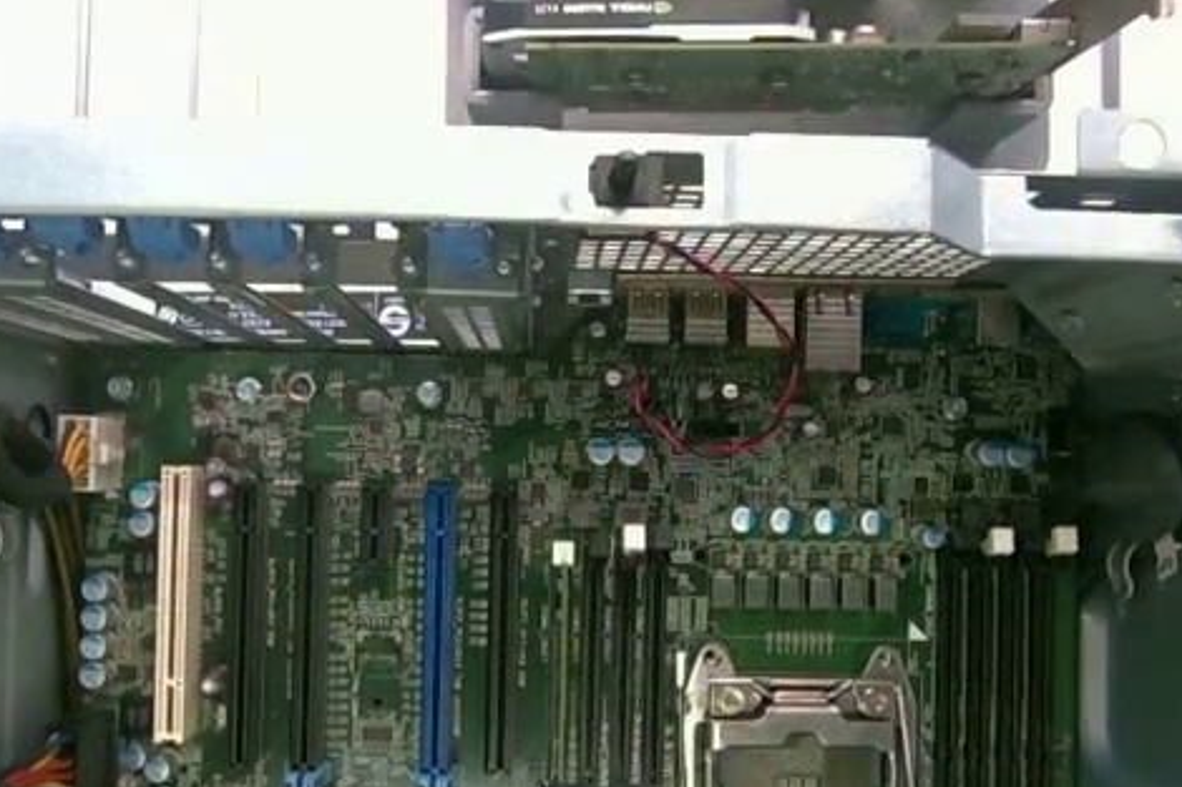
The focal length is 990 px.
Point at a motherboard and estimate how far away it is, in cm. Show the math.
Pixel: (411, 599)
Opposite edges: (86, 644), (1071, 628)
Size in pixels = sqrt((1071 - 86)^2 + (644 - 628)^2) = 985 px
True size ≈ 32.1 cm
Depth = focal length * true size / size in pixels = 990 * 32.1 / 985 = 32.3 cm
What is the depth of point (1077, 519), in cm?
32.6
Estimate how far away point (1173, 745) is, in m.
0.281
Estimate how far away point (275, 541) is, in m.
0.324
